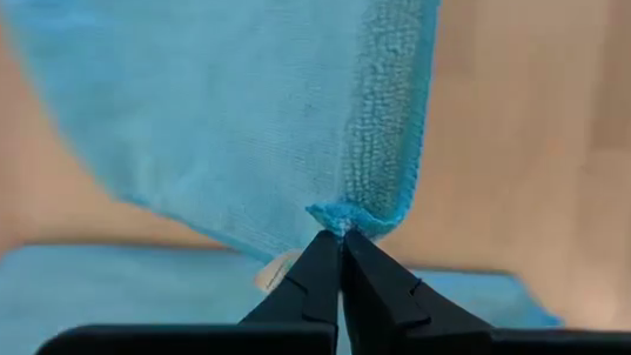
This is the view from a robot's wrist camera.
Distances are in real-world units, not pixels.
### What distance is there between the spot at x=24, y=141 and the spot at x=474, y=178?
Approximately 0.297 m.

### Please report the distance between the lens and the spot at x=527, y=180.
The camera is 0.278 m from the spot at x=527, y=180.

### If I drew a straight line from the spot at x=96, y=215 to the spot at x=213, y=126, how long would it be?
roughly 0.095 m

### What's the distance from my viewpoint to the spot at x=474, y=178?
I'd estimate 0.272 m.

